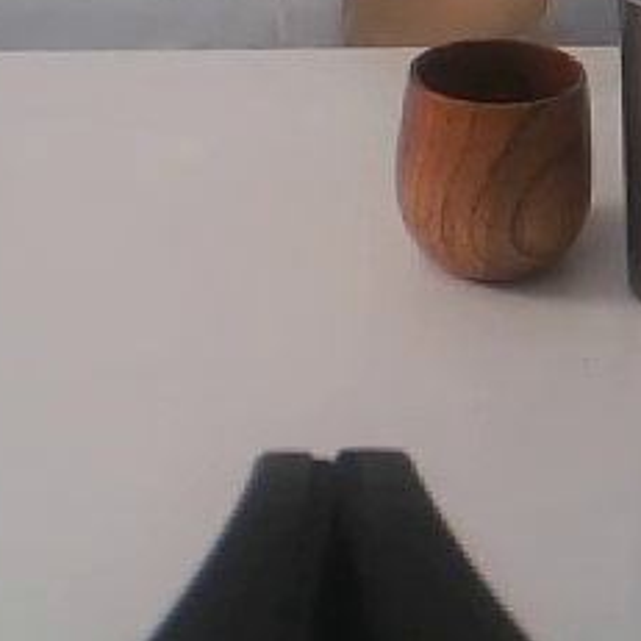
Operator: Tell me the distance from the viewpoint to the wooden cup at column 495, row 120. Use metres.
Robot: 0.469 m
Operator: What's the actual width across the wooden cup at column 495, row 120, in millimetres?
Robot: 69 mm
